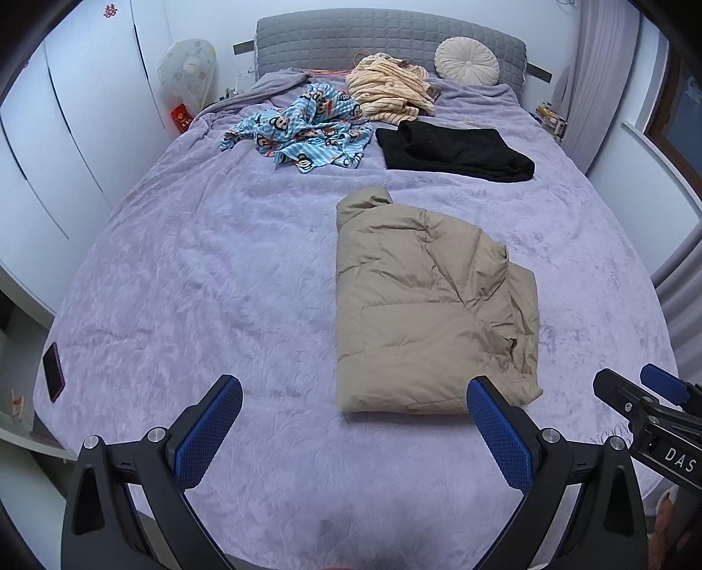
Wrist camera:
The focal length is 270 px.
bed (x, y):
(210,272)
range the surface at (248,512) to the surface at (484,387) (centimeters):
34.8
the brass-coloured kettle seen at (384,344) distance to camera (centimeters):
Not in frame
